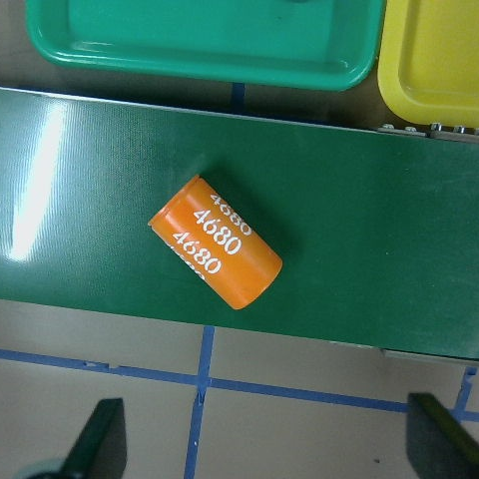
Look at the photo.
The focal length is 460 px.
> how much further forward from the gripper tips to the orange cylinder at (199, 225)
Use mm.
I'd say 134 mm.
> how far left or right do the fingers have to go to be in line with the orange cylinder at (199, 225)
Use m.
Roughly 0.031 m left.
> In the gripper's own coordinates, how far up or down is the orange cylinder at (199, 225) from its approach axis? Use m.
Move the gripper 0.052 m up.
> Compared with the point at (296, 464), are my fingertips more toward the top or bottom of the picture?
The fingertips are nearer the top of the picture than the point at (296, 464).
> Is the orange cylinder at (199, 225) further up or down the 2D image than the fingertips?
In the 2D image, the orange cylinder at (199, 225) appears further up.
